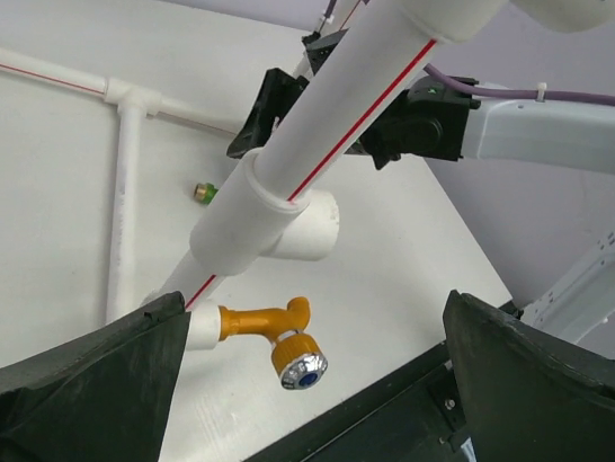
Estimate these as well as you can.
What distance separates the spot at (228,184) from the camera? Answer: 18.3cm
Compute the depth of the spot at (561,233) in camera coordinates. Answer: 83.7cm
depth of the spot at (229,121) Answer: 63.4cm
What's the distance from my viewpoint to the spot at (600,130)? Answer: 35.4cm
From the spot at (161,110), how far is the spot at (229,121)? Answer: 9.7cm
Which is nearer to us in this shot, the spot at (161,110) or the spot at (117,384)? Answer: The spot at (117,384)
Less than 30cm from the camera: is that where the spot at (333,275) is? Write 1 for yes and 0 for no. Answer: 0
